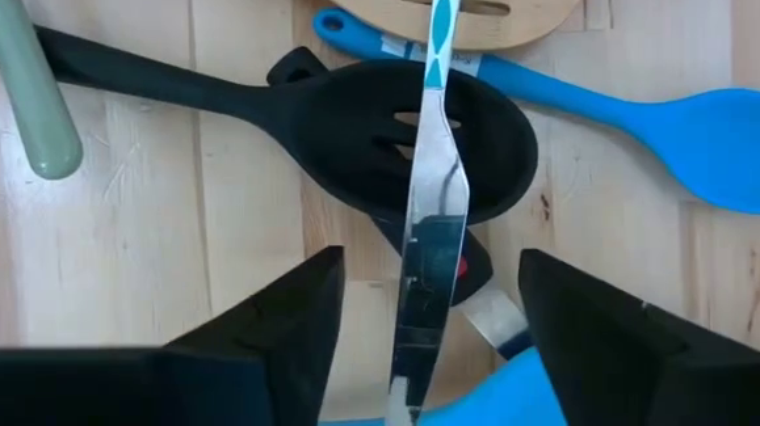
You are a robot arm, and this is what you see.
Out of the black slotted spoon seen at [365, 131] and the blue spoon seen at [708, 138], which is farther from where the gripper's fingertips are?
blue spoon
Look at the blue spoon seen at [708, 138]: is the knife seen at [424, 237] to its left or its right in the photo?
left
